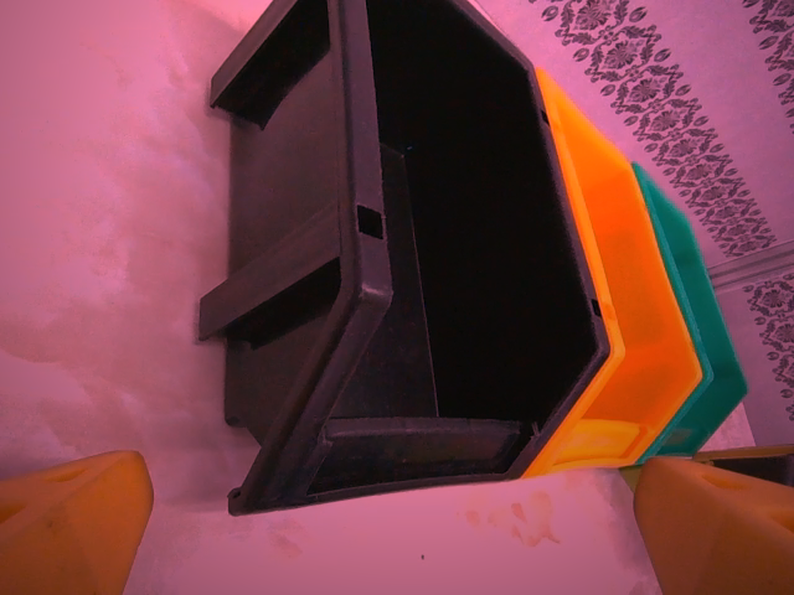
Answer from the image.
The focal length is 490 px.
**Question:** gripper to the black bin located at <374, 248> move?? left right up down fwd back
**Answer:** left 0.4 cm, up 3.8 cm, forward 2.4 cm

